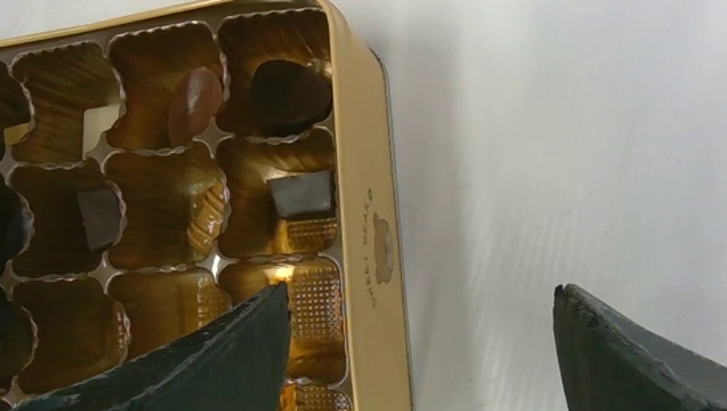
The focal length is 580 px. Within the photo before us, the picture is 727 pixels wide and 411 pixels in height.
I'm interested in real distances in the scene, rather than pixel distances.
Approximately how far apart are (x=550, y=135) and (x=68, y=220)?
0.189m

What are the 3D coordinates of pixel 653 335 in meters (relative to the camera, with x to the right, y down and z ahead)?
(0.054, 0.024, 0.100)

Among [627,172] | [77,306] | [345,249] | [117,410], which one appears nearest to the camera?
[117,410]

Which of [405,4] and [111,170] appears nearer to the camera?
[111,170]

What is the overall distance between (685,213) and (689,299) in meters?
0.031

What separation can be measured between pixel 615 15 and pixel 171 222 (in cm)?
18.7

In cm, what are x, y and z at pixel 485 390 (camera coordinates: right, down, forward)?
(4.7, 7.1, 21.4)

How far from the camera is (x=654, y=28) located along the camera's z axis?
0.672 ft

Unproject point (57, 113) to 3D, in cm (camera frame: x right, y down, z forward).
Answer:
(-12.0, -3.6, 24.3)

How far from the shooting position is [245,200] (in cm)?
21.2

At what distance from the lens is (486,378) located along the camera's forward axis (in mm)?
214

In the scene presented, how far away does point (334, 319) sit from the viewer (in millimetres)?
229

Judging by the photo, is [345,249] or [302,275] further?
[302,275]

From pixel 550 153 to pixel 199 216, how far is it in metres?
0.138

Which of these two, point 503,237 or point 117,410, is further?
point 503,237

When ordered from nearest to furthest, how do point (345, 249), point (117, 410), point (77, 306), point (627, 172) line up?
point (117, 410) → point (345, 249) → point (627, 172) → point (77, 306)

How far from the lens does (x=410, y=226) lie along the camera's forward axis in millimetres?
229

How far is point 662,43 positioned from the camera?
8.01 inches

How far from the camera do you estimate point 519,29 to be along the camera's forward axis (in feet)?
0.727

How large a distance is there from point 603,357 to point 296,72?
0.533ft

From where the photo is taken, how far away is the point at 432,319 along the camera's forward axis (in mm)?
223

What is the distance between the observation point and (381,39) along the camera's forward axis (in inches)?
9.47

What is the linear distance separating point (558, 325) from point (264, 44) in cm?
14.5
